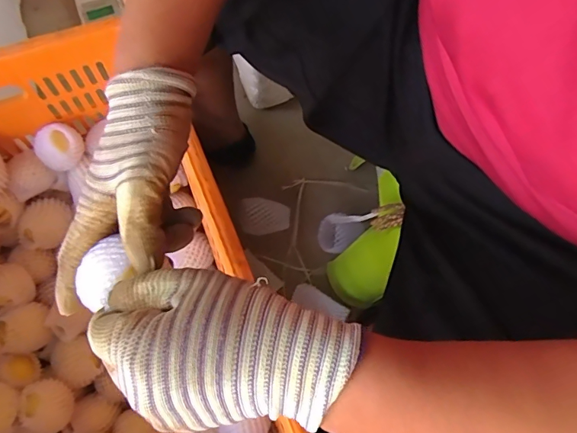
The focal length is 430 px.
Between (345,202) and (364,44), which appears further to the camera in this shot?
(345,202)

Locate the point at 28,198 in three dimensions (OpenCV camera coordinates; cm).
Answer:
(-34.2, -2.4, 55.3)

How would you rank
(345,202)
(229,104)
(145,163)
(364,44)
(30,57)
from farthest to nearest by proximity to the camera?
(345,202)
(229,104)
(30,57)
(364,44)
(145,163)

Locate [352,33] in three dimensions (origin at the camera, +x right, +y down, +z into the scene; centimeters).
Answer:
(5.7, -16.5, 39.4)

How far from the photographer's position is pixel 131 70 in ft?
0.86

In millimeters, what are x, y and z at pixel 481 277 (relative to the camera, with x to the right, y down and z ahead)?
(145, 46, 336)

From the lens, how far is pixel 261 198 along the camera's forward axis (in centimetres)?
69.2

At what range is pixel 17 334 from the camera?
0.53 m

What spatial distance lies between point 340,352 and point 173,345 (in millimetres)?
81

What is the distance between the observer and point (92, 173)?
0.27 meters

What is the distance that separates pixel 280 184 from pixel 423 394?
21.44 inches

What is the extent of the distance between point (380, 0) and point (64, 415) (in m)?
0.56

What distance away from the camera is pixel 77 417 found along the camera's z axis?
1.773 ft

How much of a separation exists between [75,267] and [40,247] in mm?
336

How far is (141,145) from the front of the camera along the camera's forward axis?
256mm

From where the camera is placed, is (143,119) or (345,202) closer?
(143,119)

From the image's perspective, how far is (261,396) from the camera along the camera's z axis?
21.7cm

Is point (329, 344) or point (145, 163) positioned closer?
point (329, 344)

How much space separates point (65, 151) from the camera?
519 mm

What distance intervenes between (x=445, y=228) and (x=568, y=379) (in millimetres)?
150

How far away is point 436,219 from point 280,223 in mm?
350

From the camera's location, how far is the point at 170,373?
20.1 cm

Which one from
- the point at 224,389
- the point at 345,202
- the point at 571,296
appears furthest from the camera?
the point at 345,202
